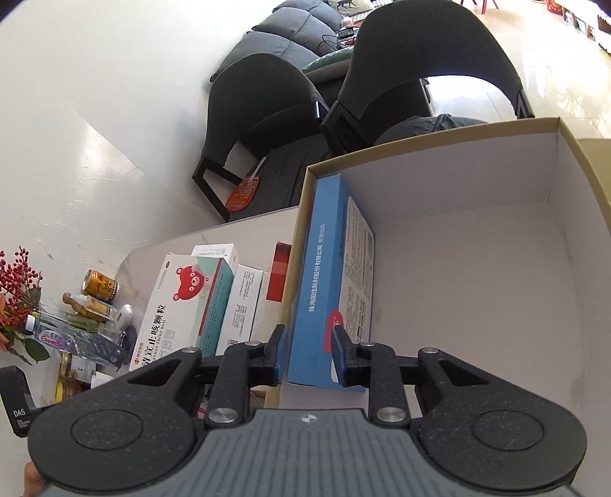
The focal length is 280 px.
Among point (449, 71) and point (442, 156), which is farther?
point (449, 71)

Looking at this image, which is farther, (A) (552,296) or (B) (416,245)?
(B) (416,245)

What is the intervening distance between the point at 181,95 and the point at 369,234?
1.01 m

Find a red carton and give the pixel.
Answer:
(279, 275)

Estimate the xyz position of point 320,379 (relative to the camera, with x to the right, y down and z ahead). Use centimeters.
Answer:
(0.8, 7.4, 17.4)

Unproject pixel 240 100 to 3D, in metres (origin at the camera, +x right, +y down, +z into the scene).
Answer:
(-0.241, -0.592, 0.888)

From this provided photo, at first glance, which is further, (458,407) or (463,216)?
(463,216)

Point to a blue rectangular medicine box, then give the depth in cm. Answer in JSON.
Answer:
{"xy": [325, 268], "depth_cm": 20.5}

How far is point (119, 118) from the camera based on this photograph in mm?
670

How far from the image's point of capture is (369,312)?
0.27 metres

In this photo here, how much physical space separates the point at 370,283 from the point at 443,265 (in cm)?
7.6

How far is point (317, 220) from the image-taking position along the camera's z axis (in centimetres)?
22.9

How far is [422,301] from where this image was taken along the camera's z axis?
258 millimetres

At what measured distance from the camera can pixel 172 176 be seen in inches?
33.91

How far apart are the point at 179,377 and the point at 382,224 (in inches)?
11.23

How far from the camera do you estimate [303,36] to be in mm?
1298

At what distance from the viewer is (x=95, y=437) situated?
0.135ft

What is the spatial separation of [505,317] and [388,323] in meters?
0.11

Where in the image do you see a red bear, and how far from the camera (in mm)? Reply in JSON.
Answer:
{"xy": [189, 281], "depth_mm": 277}

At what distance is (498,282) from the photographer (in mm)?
224
